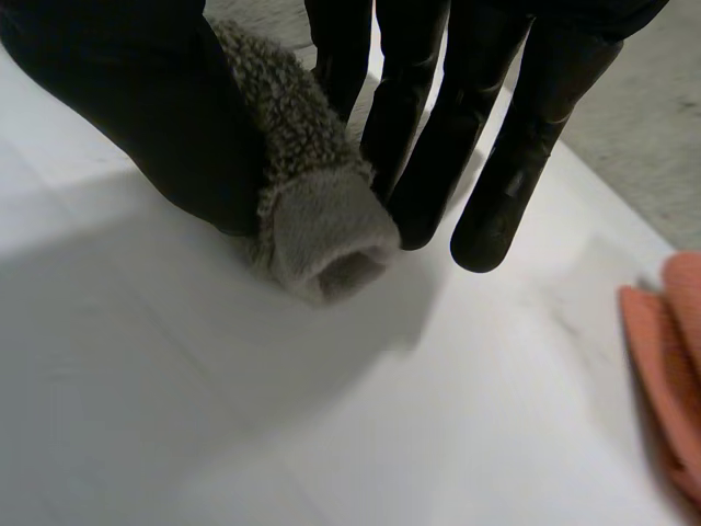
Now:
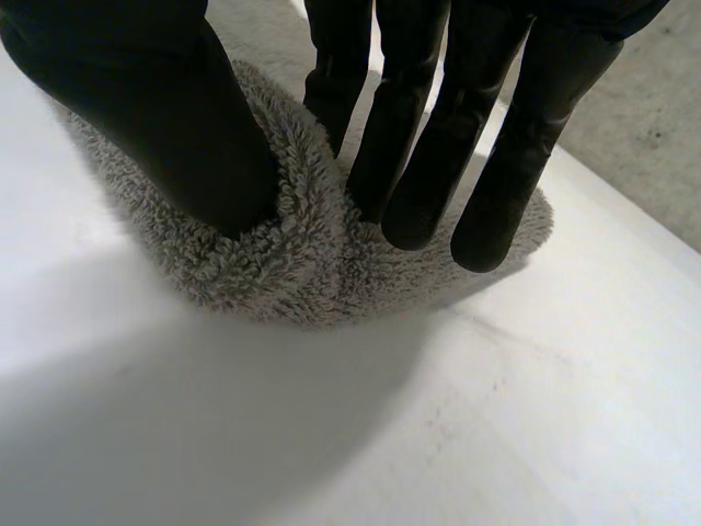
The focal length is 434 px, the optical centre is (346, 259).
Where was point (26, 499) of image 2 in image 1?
out of view
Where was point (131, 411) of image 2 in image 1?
out of view
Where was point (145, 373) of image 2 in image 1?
out of view
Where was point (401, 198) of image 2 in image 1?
moved
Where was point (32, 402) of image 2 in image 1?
out of view
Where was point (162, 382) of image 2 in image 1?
out of view
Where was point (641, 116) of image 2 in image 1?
out of view
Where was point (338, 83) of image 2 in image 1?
moved
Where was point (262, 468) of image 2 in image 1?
out of view
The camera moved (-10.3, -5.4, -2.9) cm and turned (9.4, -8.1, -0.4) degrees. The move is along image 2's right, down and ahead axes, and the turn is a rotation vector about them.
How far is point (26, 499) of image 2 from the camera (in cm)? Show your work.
Same point in image 1: out of view, so can't triangulate
Depth ≈ 7.8 cm
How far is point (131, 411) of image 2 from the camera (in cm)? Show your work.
Same point in image 1: out of view, so can't triangulate
Depth ≈ 9.5 cm
